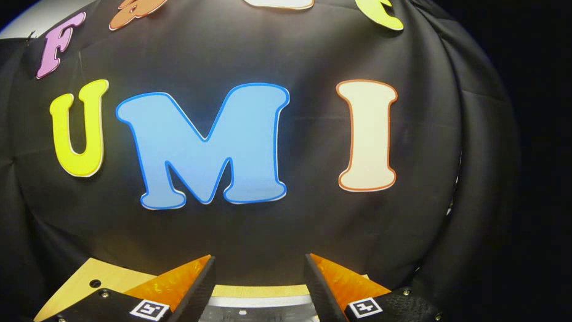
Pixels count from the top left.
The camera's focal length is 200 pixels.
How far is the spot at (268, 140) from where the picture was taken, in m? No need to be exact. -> 0.40m.
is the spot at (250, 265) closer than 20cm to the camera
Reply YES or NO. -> NO.
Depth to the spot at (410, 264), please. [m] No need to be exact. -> 0.54m.
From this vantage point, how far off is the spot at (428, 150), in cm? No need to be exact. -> 48cm.
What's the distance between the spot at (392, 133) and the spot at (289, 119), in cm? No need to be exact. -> 27cm.
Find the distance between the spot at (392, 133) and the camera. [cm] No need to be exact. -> 46cm.
